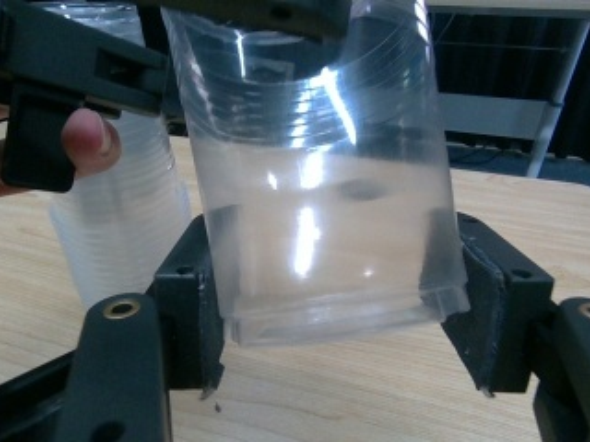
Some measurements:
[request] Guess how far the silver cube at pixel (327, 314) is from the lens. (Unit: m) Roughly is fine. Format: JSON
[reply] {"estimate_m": null}
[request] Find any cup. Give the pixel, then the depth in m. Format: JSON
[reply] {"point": [318, 185], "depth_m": 0.08}
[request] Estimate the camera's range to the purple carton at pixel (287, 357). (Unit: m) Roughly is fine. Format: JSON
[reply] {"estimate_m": null}
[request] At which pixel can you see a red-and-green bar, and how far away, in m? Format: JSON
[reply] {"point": null, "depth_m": null}
